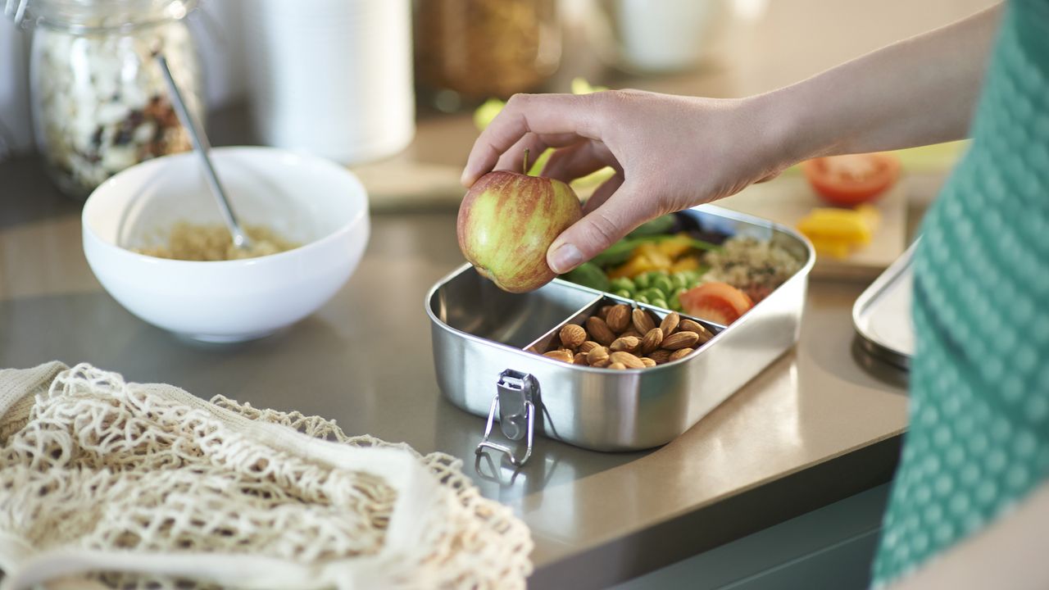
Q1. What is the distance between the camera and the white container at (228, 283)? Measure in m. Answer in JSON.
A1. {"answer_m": 0.909}

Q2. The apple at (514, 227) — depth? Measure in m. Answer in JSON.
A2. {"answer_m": 0.866}

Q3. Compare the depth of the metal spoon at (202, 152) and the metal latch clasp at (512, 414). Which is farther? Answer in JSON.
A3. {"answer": "metal spoon"}

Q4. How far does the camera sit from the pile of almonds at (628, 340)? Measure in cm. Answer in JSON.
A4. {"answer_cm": 87.6}

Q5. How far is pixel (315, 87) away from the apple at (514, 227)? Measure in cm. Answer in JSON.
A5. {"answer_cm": 34.5}

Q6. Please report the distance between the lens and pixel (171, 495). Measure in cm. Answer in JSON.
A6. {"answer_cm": 77.7}

